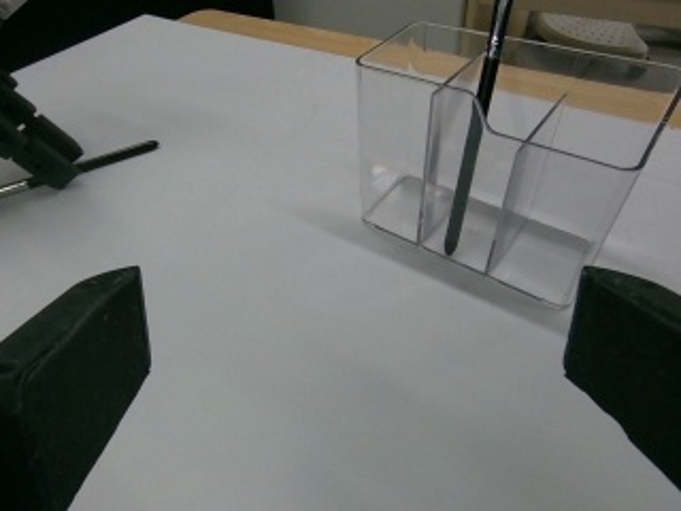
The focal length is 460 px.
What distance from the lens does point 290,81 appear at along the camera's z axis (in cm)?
43.2

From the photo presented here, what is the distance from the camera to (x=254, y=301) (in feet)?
0.820

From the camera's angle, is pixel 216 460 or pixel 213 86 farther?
pixel 213 86

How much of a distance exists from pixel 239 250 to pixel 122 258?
74mm

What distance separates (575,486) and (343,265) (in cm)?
14.7

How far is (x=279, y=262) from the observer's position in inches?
10.58

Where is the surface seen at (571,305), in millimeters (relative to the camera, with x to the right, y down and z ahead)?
(115, 25, 238)

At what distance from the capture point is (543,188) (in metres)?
0.198

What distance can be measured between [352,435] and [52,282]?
20.1 centimetres

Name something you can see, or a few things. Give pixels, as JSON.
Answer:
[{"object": "clear organizer", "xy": [511, 160]}]

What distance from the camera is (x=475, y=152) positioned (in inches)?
8.17

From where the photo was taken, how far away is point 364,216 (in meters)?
0.286

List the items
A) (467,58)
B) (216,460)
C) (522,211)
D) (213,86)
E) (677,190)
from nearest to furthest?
(216,460)
(522,211)
(467,58)
(677,190)
(213,86)

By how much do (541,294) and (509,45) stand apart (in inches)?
4.89

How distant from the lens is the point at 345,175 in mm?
324

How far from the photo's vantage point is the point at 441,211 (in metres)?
0.243

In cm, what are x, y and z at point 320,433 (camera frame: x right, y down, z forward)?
(-0.9, 7.6, 19.7)

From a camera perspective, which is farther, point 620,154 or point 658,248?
point 658,248
